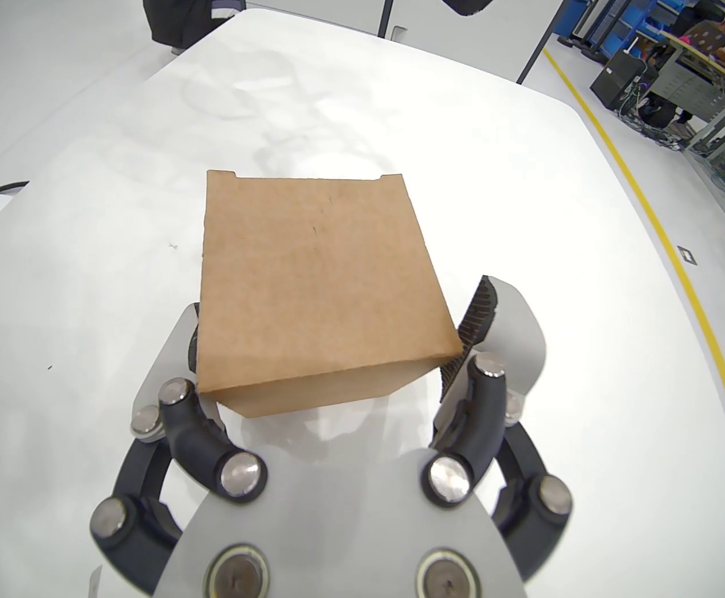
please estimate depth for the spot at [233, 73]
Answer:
The spot at [233, 73] sits about 28.8 cm away.
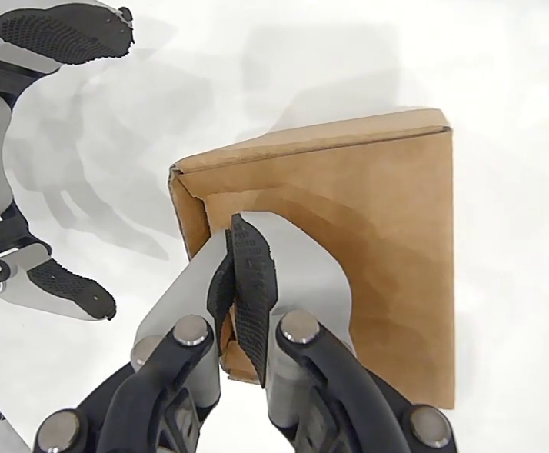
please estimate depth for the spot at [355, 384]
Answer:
The spot at [355, 384] sits about 6.9 cm away.
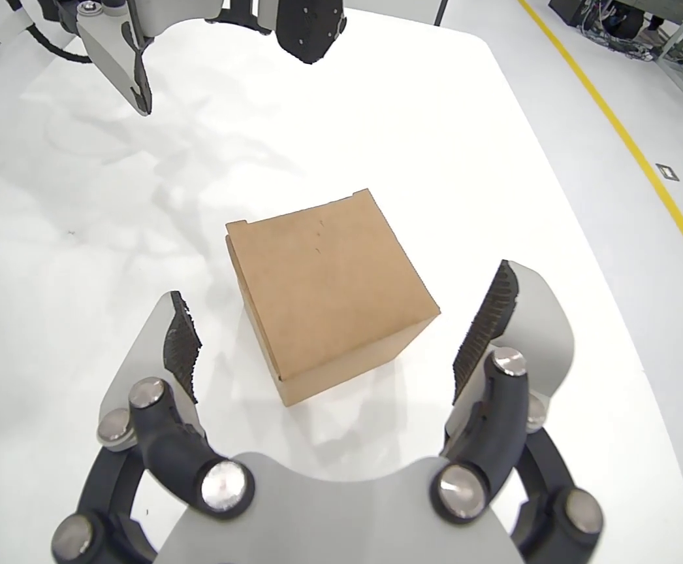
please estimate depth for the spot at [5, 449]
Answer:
The spot at [5, 449] sits about 16.7 cm away.
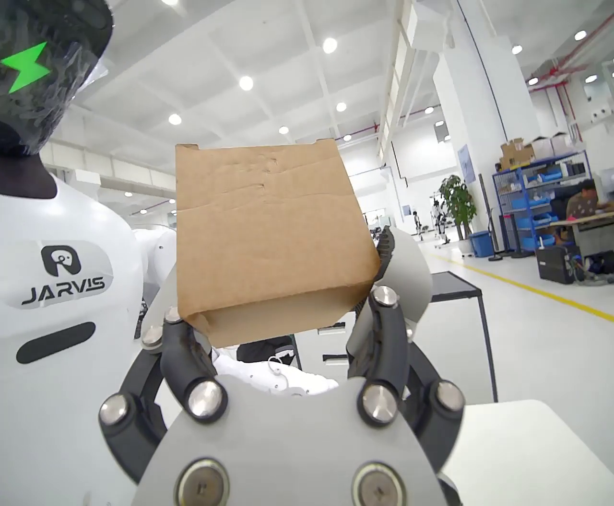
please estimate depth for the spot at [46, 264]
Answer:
The spot at [46, 264] sits about 20.3 cm away.
